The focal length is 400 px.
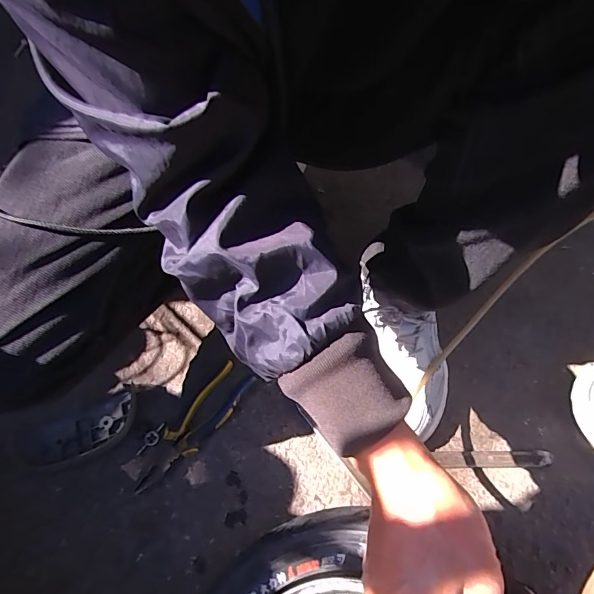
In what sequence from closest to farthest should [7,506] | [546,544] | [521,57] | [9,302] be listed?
1. [521,57]
2. [9,302]
3. [546,544]
4. [7,506]

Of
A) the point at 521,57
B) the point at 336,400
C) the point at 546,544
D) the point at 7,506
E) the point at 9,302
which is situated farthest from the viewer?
the point at 7,506

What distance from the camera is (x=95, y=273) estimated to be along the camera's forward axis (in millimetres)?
354

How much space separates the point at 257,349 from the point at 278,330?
2.2cm

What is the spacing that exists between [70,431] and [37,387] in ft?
0.71

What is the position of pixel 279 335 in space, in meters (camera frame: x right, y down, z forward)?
(-0.011, 0.025, 0.260)

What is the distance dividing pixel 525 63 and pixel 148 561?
55.5 centimetres

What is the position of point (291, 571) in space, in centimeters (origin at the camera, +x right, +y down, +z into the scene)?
(-0.5, 24.7, 36.4)

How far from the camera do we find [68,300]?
1.133 feet

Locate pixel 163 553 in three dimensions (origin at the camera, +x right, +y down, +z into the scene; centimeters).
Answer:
(-14.9, 28.7, 45.3)

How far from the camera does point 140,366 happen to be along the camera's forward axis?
58.6 centimetres

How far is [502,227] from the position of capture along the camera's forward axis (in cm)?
29.5

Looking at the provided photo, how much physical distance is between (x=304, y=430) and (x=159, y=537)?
0.672 ft

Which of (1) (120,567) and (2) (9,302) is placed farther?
(1) (120,567)

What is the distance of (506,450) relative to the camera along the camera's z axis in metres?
0.49

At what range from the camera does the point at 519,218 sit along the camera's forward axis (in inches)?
11.10

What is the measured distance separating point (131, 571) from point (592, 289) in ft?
2.39

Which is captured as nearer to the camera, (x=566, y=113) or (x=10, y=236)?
(x=566, y=113)

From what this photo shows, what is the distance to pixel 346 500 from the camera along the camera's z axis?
0.47 meters

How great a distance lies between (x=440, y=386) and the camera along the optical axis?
1.645 ft

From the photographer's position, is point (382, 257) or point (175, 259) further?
point (382, 257)

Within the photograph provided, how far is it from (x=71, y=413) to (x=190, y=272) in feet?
1.34

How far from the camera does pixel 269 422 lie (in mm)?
531
